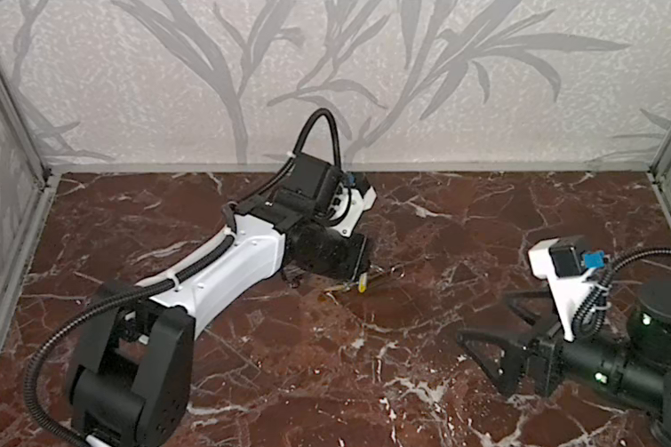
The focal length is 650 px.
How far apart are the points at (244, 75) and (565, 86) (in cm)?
56.5
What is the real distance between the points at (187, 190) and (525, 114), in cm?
64.2
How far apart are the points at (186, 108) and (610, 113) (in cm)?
77.7
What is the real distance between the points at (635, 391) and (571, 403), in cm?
38.3
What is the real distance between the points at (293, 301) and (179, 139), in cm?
41.0
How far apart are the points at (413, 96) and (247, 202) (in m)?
0.54
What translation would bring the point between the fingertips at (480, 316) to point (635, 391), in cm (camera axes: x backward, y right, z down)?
11.9, 11.0, 5.0
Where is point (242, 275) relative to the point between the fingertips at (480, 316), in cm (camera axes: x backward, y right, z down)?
4.4, -25.0, -4.7
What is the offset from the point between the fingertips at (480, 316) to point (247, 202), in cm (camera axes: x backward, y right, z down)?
-3.4, -25.4, -12.4
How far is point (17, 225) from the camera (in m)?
1.23
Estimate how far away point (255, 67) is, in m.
1.12
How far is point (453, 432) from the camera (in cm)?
91.4
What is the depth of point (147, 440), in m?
0.54
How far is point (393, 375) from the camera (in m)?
0.97
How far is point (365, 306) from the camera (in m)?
1.04
